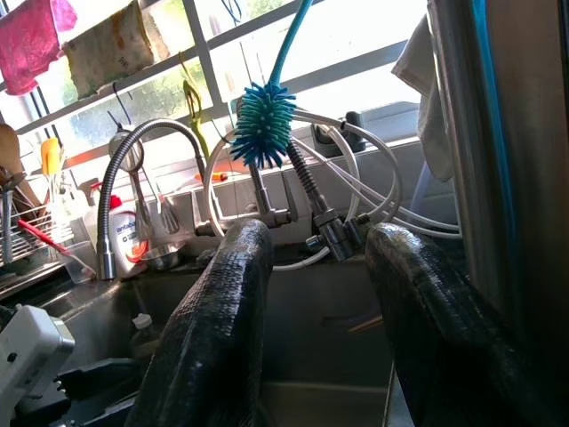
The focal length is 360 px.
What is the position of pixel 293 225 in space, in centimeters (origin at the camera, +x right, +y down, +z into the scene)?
(1.8, 3.2, 56.4)

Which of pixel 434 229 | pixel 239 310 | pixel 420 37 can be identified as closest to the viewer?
pixel 239 310

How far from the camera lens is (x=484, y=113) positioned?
0.18 m

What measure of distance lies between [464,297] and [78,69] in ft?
2.73

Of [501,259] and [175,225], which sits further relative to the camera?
[175,225]

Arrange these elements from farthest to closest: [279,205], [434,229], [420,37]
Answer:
[279,205] > [434,229] > [420,37]

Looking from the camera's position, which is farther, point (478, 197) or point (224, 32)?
point (224, 32)

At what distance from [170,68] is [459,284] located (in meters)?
0.66

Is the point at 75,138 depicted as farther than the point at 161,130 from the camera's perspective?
Yes

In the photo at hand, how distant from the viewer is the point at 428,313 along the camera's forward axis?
0.206 feet

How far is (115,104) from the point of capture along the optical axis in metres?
0.70

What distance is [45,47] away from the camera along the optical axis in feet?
2.37

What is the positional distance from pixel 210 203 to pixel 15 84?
0.58 metres

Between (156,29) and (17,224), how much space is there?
0.48m

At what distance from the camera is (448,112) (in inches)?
7.88

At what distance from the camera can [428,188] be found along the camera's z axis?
0.46 m

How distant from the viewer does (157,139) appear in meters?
0.67

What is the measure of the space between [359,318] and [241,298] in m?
0.48

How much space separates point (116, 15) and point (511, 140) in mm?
694

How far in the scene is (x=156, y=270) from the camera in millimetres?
674

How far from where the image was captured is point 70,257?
745mm

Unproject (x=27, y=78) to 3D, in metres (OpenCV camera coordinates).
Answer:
(-0.556, -0.274, 0.763)

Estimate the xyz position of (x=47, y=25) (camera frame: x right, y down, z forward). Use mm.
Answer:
(-475, -363, 709)
